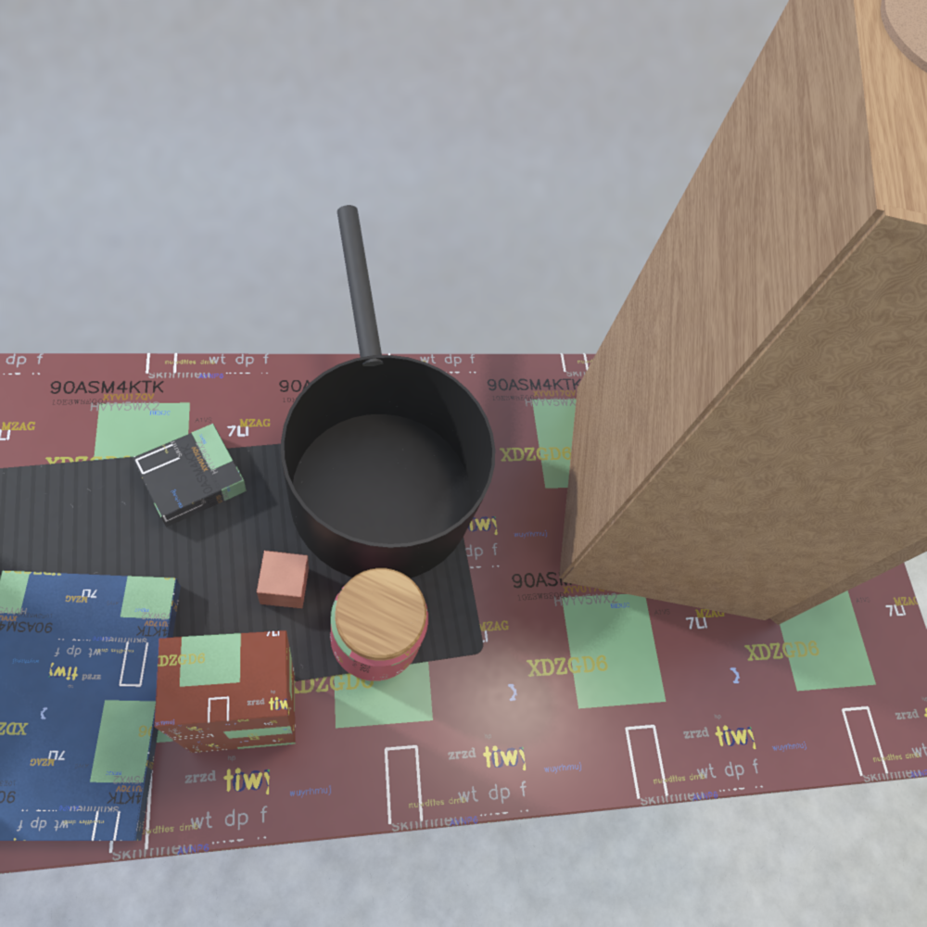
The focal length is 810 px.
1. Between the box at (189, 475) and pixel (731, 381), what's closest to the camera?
Pixel (731, 381).
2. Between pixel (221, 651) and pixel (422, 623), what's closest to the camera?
Pixel (221, 651).
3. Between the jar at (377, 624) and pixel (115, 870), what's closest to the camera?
The jar at (377, 624).
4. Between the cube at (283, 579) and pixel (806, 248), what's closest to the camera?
Pixel (806, 248).
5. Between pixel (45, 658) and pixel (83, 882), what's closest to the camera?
Pixel (45, 658).
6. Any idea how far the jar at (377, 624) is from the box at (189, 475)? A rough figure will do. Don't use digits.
Twenty-six centimetres.
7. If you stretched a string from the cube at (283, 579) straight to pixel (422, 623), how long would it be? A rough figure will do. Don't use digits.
Fifteen centimetres.
